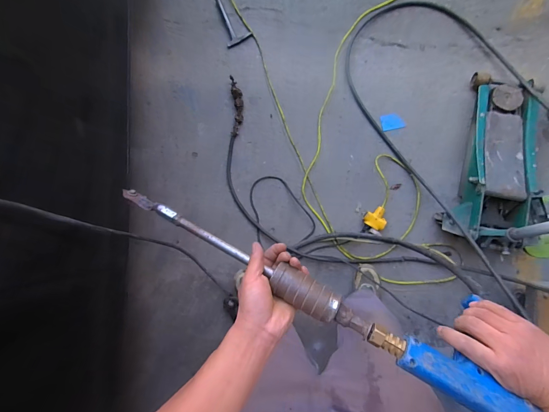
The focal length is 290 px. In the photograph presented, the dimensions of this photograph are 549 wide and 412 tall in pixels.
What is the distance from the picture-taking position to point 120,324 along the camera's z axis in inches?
38.44

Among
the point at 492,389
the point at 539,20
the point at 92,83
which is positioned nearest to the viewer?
the point at 492,389

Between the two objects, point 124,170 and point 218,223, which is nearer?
point 124,170

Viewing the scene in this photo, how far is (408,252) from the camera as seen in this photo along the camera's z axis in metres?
1.13

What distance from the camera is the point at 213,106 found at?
1.25 m

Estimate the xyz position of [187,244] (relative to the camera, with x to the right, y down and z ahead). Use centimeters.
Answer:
(-36.4, 16.0, 123.1)

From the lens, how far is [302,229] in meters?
1.17

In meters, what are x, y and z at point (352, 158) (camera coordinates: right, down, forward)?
(0.321, -0.196, 1.164)

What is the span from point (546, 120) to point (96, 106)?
1.60 meters

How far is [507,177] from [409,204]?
33.0cm

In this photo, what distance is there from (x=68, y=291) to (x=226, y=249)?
572mm

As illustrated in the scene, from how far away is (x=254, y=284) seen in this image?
1.287ft

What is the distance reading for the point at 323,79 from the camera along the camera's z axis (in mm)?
1207

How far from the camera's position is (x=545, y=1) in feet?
3.58

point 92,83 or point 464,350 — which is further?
point 92,83

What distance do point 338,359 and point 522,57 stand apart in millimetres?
1371

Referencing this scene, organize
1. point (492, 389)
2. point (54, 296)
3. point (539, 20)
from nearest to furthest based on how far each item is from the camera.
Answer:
1. point (492, 389)
2. point (54, 296)
3. point (539, 20)

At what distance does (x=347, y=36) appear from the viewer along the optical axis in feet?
3.97

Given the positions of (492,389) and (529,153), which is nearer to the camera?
(492,389)

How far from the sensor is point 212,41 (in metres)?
1.31

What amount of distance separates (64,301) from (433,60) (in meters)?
1.53

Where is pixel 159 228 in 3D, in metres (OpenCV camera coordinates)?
(-0.483, 0.091, 1.235)

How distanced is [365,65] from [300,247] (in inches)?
31.64
